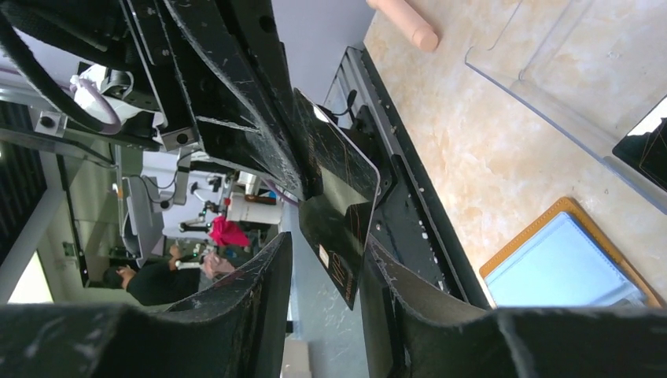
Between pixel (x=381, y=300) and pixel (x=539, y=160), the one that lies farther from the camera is pixel (x=539, y=160).
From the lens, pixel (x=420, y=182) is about 43.8cm away.
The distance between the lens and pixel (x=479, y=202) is 33.5cm.
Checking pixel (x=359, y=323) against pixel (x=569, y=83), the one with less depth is pixel (x=569, y=83).
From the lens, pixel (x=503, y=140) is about 31.8cm away.
